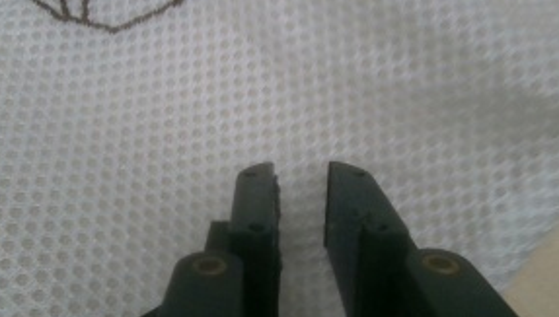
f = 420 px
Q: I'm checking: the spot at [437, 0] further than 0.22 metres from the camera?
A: Nope.
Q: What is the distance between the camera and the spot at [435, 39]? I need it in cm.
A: ~11.0 centimetres.
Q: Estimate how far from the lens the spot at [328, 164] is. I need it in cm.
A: ~9.6 centimetres.
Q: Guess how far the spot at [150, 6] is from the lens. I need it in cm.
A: ~12.1 centimetres.
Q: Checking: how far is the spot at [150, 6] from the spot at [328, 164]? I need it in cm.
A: ~7.0 centimetres.
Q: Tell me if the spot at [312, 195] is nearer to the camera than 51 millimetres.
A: Nope.
